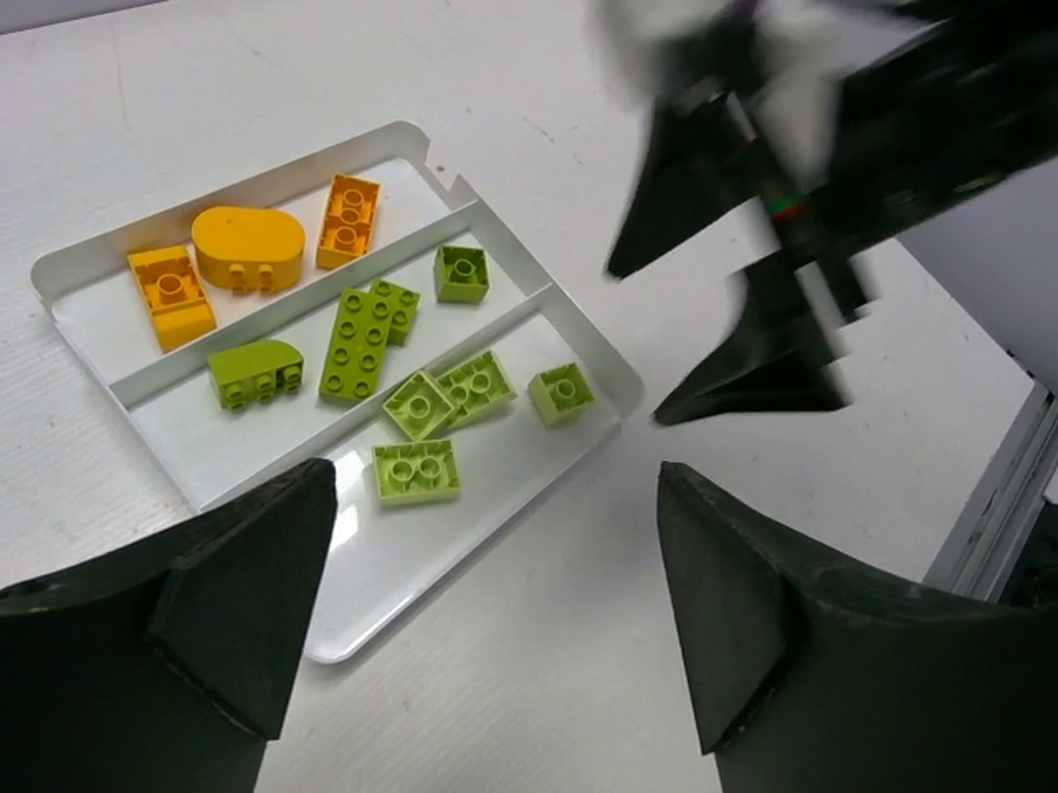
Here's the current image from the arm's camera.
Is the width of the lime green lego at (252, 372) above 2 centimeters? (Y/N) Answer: Y
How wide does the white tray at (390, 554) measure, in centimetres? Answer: ~26.6 centimeters
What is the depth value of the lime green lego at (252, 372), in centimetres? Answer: ~35.4 centimeters
